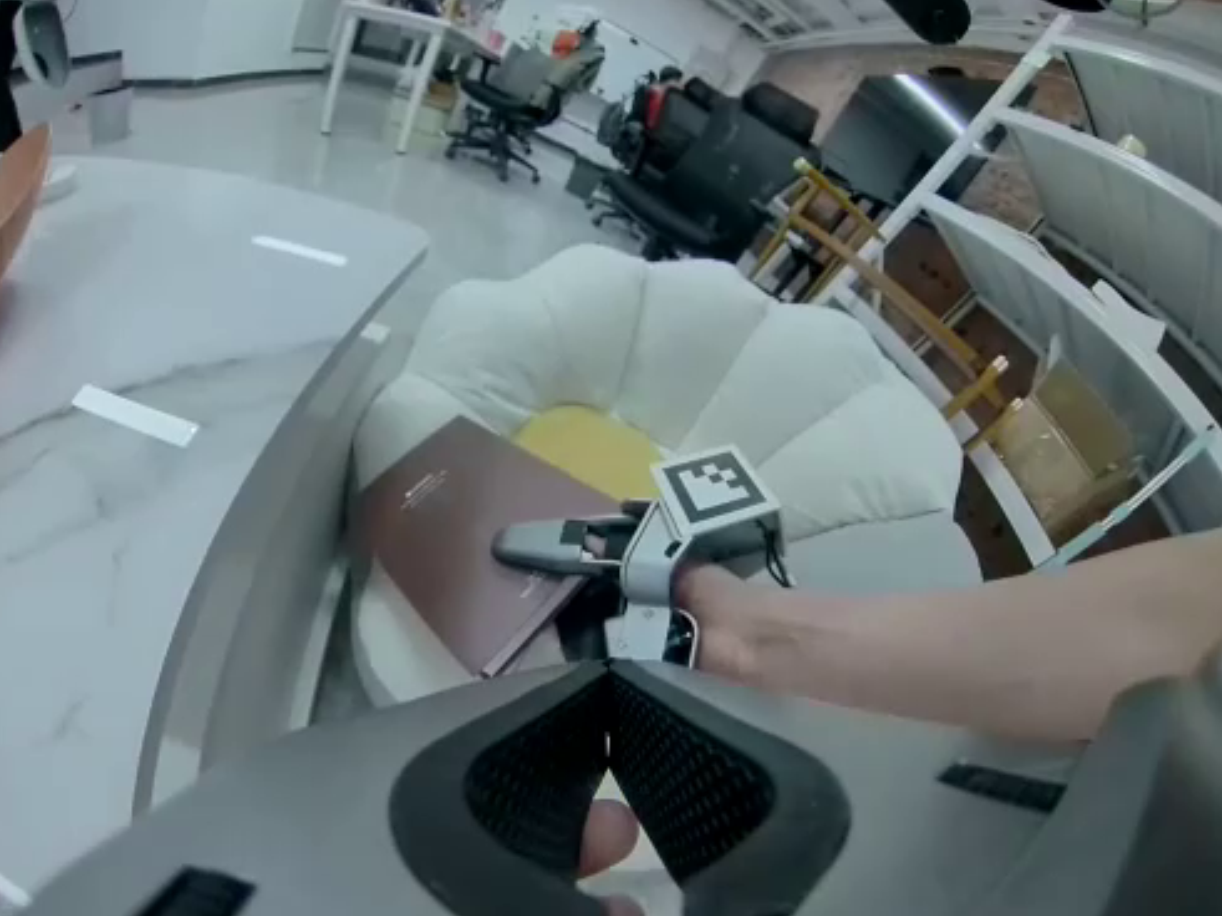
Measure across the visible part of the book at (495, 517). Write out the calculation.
Physical span: about 14.7 cm
Edge pixels: (411, 602), (548, 465)
Span in the image = sqrt((548 - 411)^2 + (602 - 465)^2) = 194 px
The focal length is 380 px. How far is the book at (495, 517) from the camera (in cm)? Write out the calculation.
Distance from the camera = focal length * physical span / span in the image = 380 * 14.7 / 194 = 28.8 cm
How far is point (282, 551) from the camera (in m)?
0.24
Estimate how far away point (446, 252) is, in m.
1.15
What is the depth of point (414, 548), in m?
0.27
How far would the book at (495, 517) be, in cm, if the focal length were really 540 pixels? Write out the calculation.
Distance from the camera = focal length * physical span / span in the image = 540 * 14.7 / 194 = 40.9 cm
